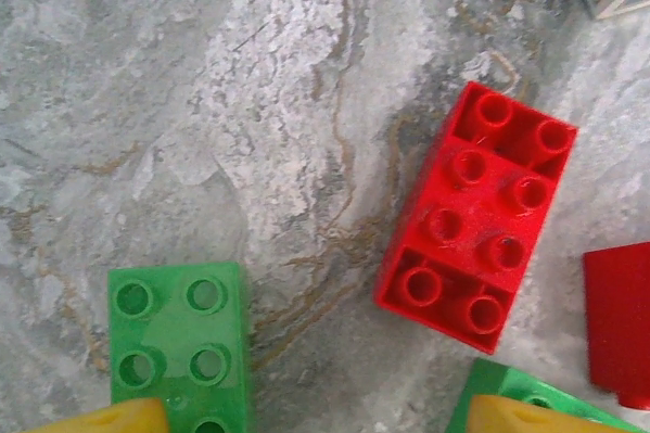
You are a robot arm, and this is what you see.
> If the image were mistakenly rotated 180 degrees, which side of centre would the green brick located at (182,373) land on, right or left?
right
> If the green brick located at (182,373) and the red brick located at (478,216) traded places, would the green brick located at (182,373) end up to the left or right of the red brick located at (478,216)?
right
